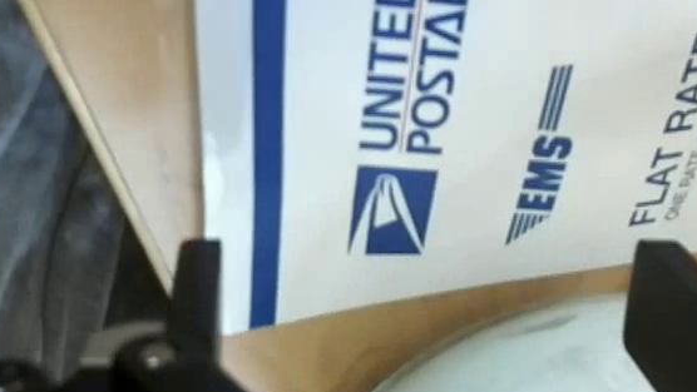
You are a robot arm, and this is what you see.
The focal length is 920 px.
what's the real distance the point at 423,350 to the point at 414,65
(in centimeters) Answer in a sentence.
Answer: The 3D distance between the point at 423,350 and the point at 414,65 comes to 8.9 centimeters.
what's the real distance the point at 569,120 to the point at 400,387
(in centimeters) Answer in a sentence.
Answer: The 3D distance between the point at 569,120 and the point at 400,387 comes to 7.7 centimeters.
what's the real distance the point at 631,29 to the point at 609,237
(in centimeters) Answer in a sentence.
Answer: The 3D distance between the point at 631,29 and the point at 609,237 comes to 6.1 centimeters.
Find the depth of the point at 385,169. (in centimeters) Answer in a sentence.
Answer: From where the picture was taken, the point at 385,169 is about 19.4 centimeters away.
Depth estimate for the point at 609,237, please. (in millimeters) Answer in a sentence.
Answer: In camera coordinates, the point at 609,237 has a depth of 234 millimeters.
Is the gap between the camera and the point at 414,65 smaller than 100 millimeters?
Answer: Nope
